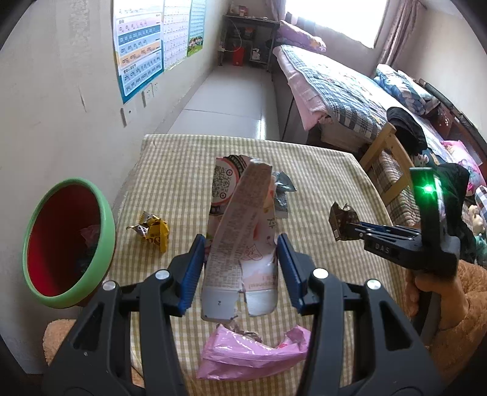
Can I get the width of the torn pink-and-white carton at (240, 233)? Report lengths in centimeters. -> I'd say 4.2cm.
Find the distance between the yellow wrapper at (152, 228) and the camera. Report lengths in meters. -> 0.235m or so.
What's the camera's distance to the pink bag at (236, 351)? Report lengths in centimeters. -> I'd say 14.4cm.
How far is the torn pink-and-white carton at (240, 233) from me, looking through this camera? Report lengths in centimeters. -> About 11.2cm.
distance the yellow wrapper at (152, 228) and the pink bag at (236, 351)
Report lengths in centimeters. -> Looks like 18.8cm.
